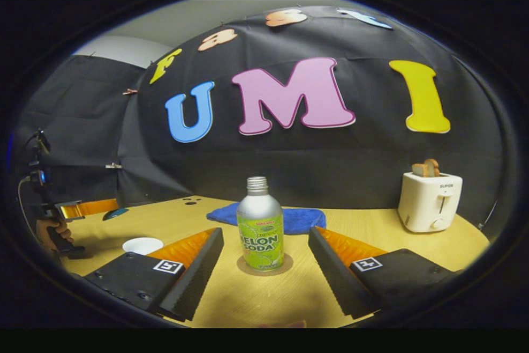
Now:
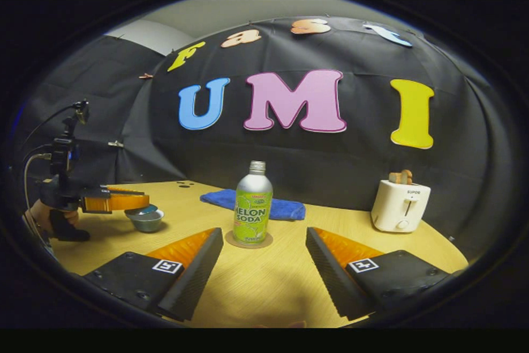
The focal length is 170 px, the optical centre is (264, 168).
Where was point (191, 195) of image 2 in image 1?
[199, 213]
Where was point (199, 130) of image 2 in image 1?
[193, 141]
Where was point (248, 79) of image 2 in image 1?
[233, 79]
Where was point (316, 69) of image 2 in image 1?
[305, 58]
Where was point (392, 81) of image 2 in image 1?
[391, 63]
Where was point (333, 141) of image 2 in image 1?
[344, 136]
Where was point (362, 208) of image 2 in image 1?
[387, 206]
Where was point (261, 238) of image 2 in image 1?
[278, 264]
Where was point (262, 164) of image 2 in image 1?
[261, 181]
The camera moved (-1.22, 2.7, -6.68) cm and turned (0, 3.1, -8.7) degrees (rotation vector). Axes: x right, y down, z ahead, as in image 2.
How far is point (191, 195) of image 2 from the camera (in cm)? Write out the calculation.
Same point in image 1: (199, 213)
Lens distortion: too large to triangulate
Estimated depth ~ 58.1 cm
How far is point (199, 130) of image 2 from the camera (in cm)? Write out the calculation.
Same point in image 1: (193, 141)
Lens distortion: too large to triangulate
Estimated depth ~ 69.1 cm
